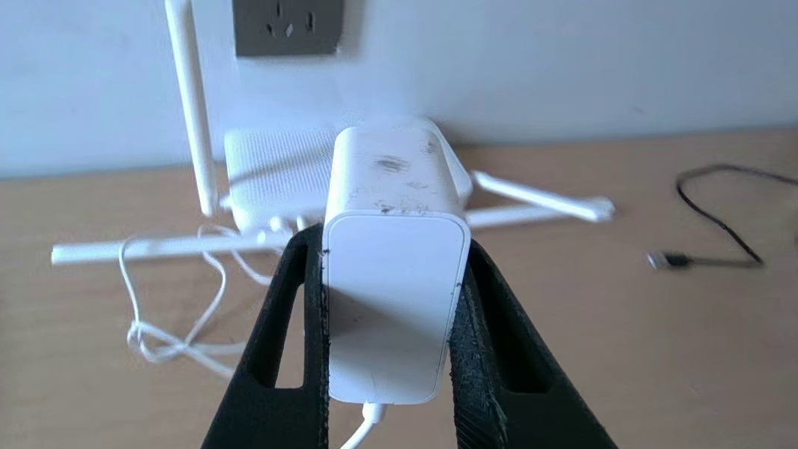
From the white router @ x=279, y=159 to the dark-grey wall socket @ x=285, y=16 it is 111 millimetres.
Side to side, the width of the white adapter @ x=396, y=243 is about 27 millimetres.
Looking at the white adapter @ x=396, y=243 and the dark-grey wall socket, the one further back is the dark-grey wall socket.
